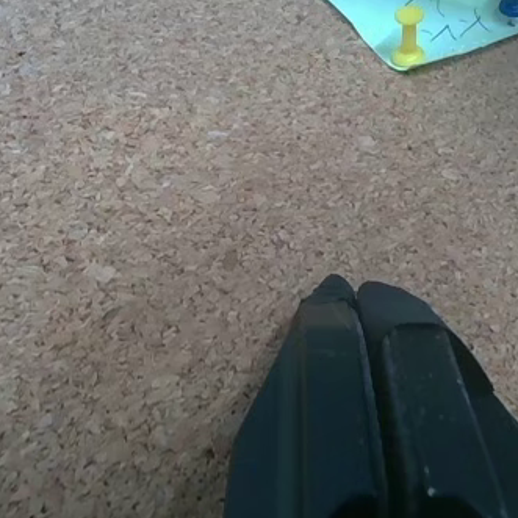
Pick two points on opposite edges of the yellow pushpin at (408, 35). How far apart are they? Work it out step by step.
Physical size: about 1.4 cm
Edge pixels: (408, 5), (408, 66)
Size in pixels = 66 - 5 = 61 px
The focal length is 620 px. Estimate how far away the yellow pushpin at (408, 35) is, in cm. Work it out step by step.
Depth = focal length * physical size / size in pixels = 620 * 1.4 / 61 = 14.2 cm
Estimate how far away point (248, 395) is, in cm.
9.6
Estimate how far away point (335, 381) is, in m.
0.072
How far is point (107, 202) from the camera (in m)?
0.112
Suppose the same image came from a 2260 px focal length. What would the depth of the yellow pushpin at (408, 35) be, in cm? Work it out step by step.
Depth = focal length * physical size / size in pixels = 2260 * 1.4 / 61 = 51.9 cm
